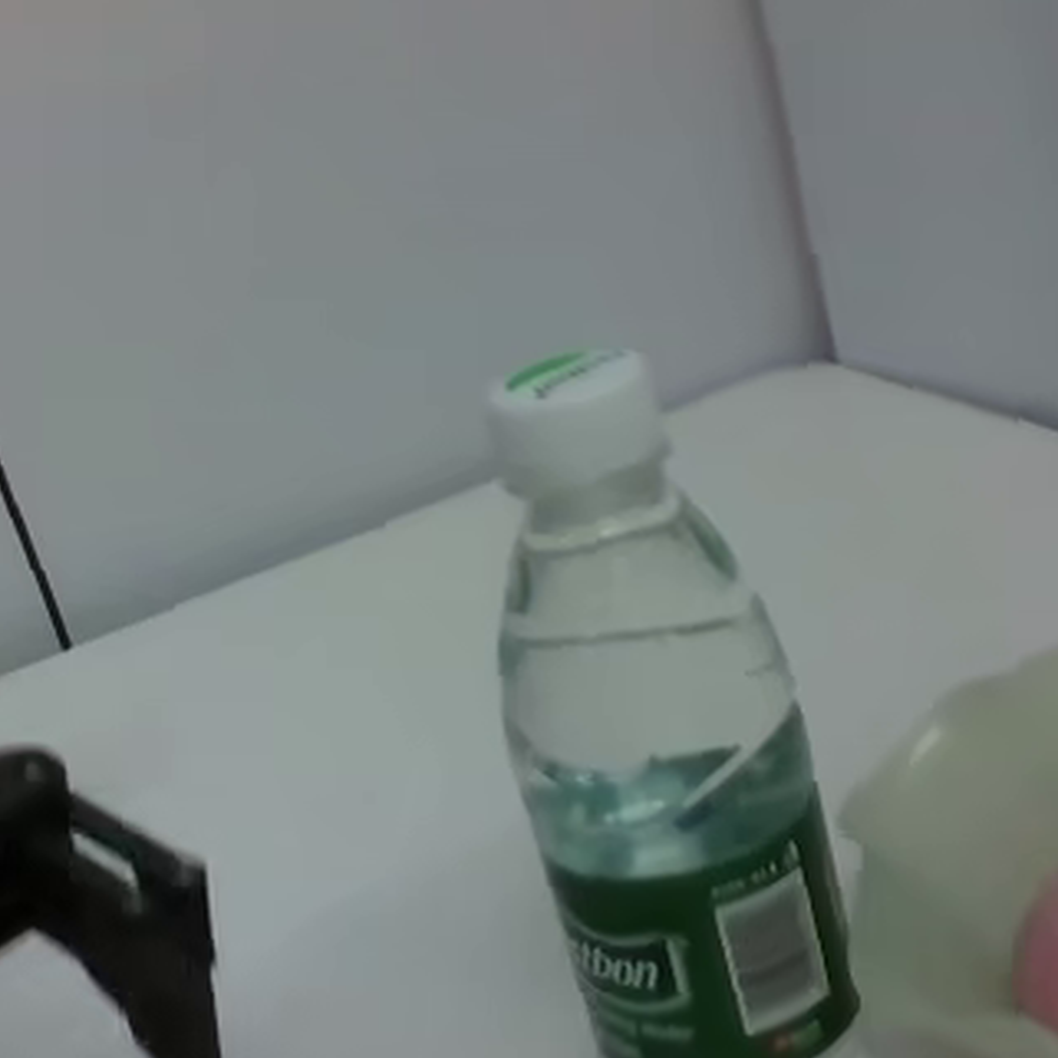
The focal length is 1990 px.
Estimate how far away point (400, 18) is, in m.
0.79
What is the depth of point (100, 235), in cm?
78.6
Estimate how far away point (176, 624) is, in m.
0.81
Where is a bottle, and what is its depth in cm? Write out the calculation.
Pixel: (664, 884)
Edge pixels: (525, 806), (804, 727)
Apparent size = √((804 - 525)² + (806 - 727)²) = 290 px
True size ≈ 5.8 cm
Depth = focal length × true size / apparent size = 1990 × 5.8 / 290 = 39.8 cm
